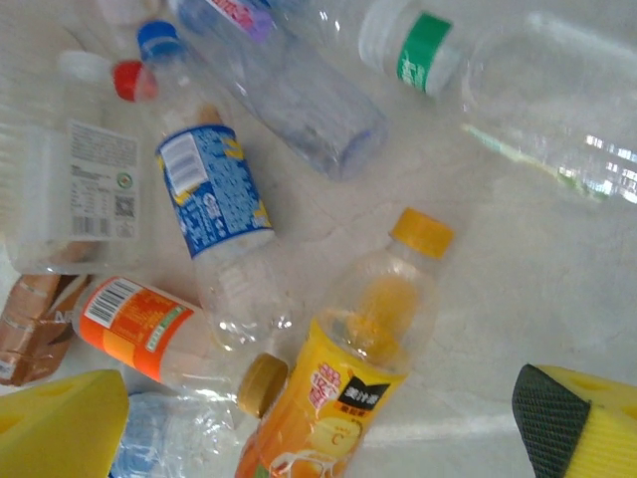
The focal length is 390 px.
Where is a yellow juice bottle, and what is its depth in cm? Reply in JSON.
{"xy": [374, 319], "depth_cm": 21.0}
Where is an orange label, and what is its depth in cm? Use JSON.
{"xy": [129, 321], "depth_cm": 26.8}
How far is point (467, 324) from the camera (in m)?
0.23
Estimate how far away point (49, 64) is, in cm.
31.0
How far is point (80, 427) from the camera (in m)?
0.08
